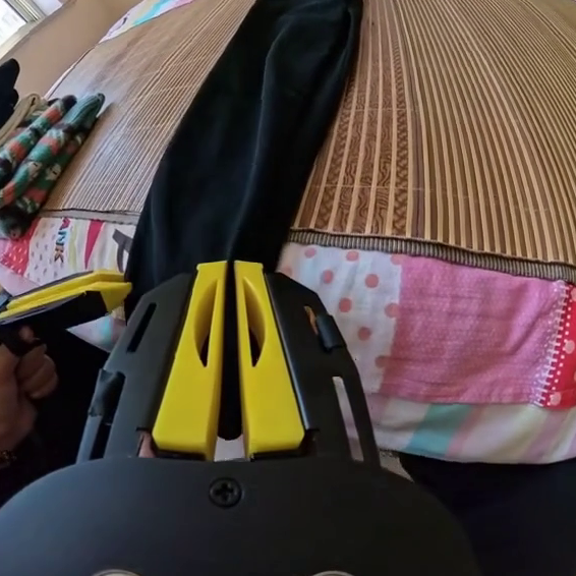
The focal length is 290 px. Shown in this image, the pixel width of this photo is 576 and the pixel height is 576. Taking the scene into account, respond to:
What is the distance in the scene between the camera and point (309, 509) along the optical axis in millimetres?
46

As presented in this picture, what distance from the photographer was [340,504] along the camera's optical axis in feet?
0.155

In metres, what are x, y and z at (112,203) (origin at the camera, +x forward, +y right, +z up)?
(0.317, -0.228, 0.112)

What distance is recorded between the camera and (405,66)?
0.960ft

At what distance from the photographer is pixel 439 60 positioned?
0.286 meters

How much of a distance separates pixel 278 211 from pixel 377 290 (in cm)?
10.5

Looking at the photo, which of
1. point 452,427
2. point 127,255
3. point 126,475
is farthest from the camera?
point 127,255

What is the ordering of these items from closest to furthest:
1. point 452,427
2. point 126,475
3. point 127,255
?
point 126,475 → point 452,427 → point 127,255

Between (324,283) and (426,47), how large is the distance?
38.6 centimetres

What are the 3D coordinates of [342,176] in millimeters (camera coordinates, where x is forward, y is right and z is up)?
(250, 52, 100)

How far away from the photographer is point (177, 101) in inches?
14.95

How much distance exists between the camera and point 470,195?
212mm

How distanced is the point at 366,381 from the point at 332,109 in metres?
0.276

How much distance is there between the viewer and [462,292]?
18.9cm

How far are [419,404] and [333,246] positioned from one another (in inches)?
5.51

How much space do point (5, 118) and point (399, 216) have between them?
3.247ft

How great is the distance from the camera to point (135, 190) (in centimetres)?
31.3

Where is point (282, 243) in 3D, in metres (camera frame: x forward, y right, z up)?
(0.239, -0.004, 0.037)

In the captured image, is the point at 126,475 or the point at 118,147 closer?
the point at 126,475

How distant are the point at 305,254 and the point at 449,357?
13.4 cm

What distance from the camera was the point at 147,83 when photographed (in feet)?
1.473

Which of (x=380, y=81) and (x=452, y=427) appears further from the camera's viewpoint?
(x=380, y=81)

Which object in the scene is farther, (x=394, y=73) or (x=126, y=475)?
(x=394, y=73)
